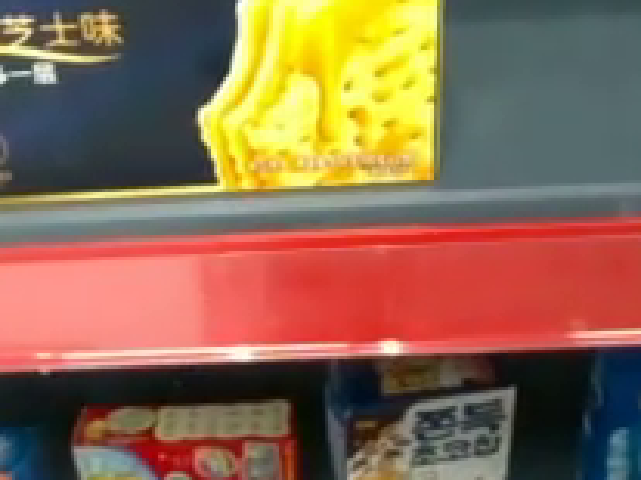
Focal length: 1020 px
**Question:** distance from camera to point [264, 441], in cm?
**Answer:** approx. 63.1 centimetres

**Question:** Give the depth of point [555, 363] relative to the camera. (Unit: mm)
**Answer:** approx. 734 millimetres

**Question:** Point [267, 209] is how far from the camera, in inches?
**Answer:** approx. 12.2 inches

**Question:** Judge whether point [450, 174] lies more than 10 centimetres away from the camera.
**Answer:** yes

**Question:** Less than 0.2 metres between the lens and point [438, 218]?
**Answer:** no

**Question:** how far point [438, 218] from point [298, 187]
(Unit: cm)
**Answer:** approx. 4.5 centimetres

